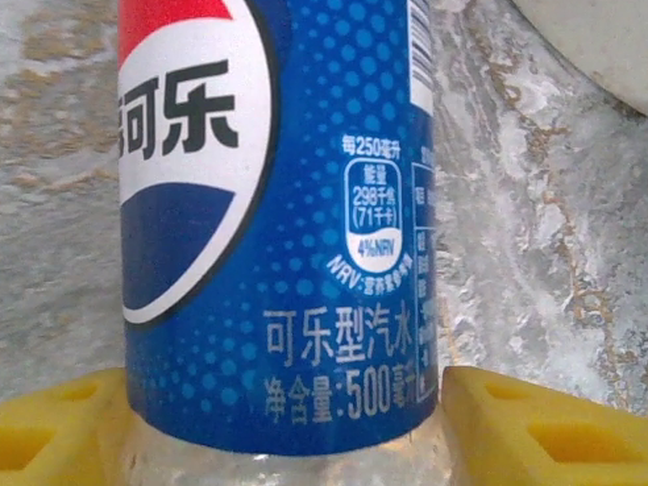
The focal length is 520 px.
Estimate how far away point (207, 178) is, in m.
0.064
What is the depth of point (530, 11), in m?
0.135
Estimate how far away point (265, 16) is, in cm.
6.3
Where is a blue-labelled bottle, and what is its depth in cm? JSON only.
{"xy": [275, 175], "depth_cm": 6.2}
